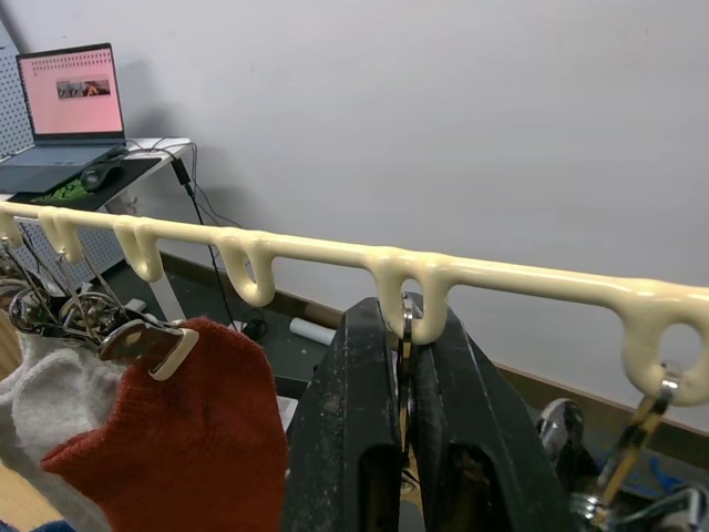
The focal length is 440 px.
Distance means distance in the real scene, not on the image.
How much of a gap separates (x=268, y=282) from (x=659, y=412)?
0.08m

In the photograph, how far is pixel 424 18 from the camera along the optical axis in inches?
28.29

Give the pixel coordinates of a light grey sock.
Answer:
(34, 388)

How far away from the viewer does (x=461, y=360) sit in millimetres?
72

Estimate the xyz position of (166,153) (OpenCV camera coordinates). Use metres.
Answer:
(-0.420, -0.241, 0.957)

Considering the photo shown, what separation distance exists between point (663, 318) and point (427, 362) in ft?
0.12

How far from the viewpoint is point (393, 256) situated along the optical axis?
0.265 ft

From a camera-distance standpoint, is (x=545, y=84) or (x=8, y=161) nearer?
(x=545, y=84)

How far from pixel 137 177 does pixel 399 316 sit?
959mm

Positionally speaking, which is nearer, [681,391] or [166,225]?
[681,391]

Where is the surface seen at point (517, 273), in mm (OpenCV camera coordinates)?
(27, 2, 71)

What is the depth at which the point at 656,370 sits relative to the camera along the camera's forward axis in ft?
0.22

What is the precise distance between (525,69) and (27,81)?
1.18 metres

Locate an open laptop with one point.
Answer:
(68, 122)

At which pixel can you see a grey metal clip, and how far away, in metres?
[407,334], 0.078 metres

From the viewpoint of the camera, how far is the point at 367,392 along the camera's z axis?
0.215ft

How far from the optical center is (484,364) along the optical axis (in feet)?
0.23

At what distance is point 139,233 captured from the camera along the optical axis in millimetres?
101

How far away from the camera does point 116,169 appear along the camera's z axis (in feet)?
2.99

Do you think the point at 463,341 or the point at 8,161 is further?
the point at 8,161
